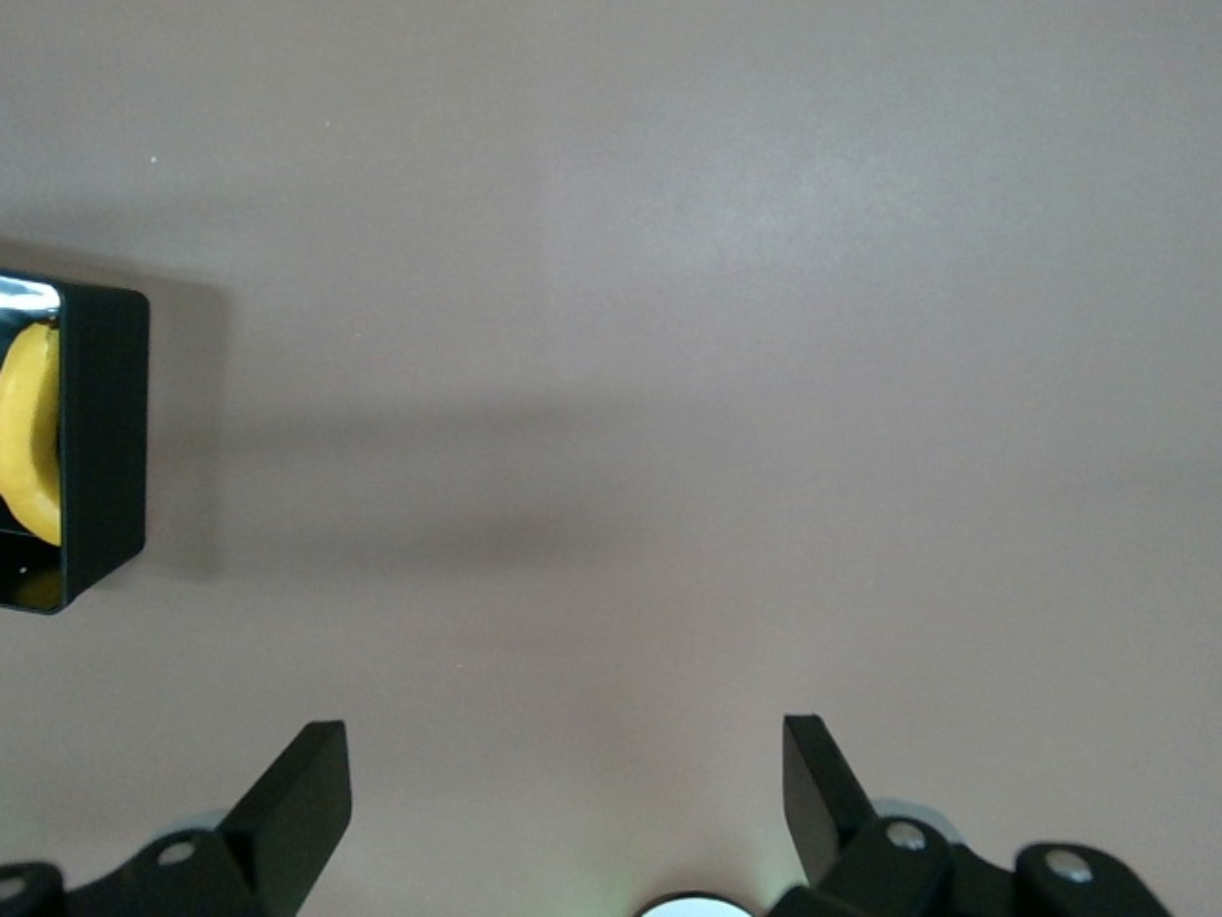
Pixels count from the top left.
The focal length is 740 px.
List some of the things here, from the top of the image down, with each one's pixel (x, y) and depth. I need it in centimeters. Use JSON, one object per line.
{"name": "black box", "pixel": [104, 331], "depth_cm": 52.3}
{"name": "yellow banana", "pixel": [29, 375], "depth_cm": 51.4}

